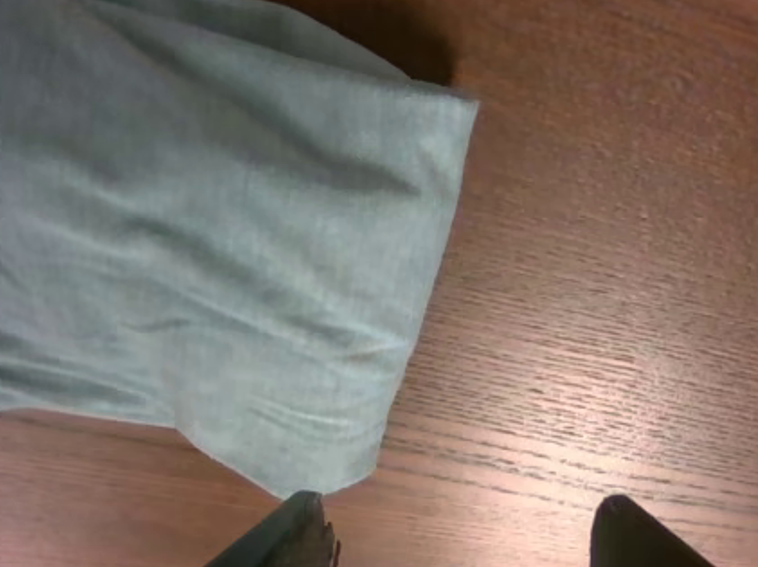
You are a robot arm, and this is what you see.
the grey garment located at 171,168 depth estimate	0.15 m.
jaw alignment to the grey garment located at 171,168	Left: 0.07 m, then up: 0.04 m.
